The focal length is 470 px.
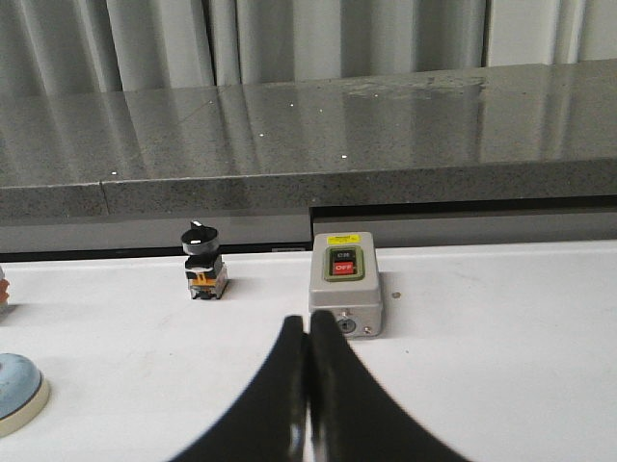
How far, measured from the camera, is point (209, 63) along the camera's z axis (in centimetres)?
105.5

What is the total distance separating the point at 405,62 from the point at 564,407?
33.34 inches

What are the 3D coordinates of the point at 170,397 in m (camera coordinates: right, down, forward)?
(-0.100, 0.131, 0.352)

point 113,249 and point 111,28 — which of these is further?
point 111,28

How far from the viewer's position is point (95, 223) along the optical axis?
1.768 ft

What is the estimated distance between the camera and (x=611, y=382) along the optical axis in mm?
331

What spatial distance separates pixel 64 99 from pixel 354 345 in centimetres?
92.8

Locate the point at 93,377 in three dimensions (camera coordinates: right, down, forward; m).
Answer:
(-0.166, 0.125, 0.377)

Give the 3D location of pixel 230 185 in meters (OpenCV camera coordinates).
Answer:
(-0.078, -0.036, 0.498)

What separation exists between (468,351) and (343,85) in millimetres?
701

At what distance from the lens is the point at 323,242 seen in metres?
0.444

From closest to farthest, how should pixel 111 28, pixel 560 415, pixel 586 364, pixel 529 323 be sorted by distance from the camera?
pixel 560 415
pixel 586 364
pixel 529 323
pixel 111 28

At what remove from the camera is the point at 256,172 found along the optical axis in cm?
50.2

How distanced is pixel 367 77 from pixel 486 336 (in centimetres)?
76.9

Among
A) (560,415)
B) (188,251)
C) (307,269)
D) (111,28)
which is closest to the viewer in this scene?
(560,415)

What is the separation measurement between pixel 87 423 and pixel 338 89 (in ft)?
2.423

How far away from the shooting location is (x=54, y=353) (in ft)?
1.341

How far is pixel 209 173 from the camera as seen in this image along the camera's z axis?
509mm

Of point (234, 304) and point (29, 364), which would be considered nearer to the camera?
point (29, 364)

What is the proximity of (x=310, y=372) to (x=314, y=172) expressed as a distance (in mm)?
408

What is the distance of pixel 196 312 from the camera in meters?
0.446

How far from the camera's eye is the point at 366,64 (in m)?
1.070
